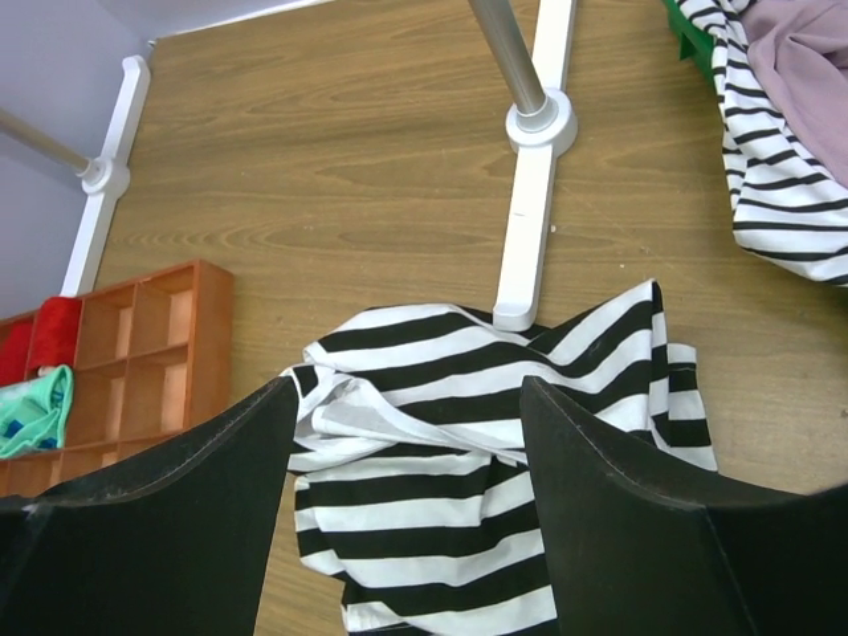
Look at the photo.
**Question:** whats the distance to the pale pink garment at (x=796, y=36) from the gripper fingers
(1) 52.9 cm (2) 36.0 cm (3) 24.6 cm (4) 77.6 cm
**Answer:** 2

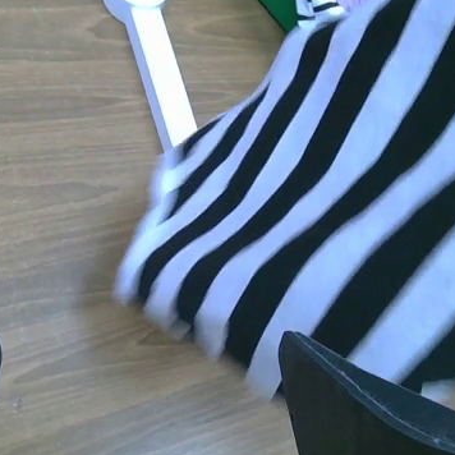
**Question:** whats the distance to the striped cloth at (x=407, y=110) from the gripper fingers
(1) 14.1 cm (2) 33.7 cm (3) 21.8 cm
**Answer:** 1

